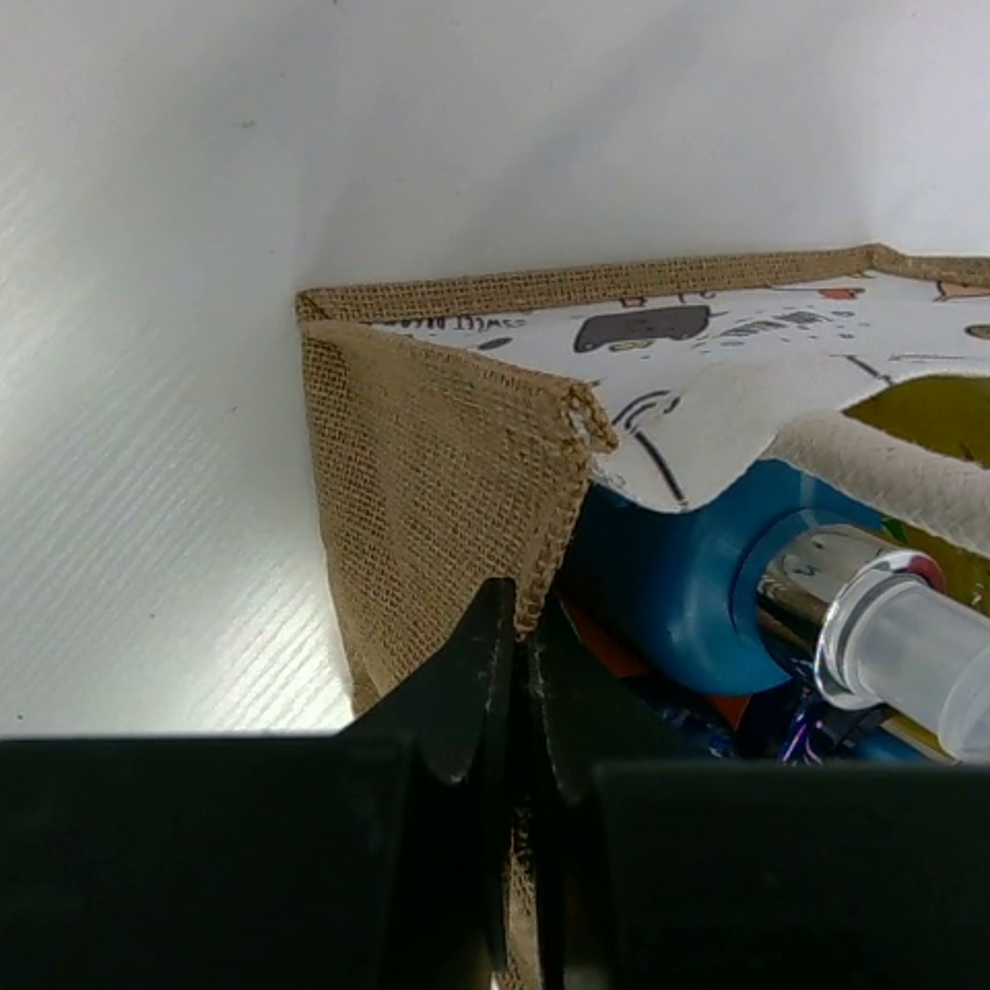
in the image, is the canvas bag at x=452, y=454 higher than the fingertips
yes
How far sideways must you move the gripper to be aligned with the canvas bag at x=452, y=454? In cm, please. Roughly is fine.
left 1
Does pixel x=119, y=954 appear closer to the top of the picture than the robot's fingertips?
no
